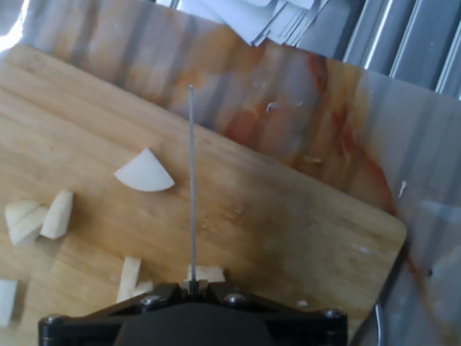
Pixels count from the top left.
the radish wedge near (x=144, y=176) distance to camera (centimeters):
32.4
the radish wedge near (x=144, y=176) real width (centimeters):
2.6
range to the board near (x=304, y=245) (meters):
0.326
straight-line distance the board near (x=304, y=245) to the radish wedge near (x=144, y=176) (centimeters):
13.1
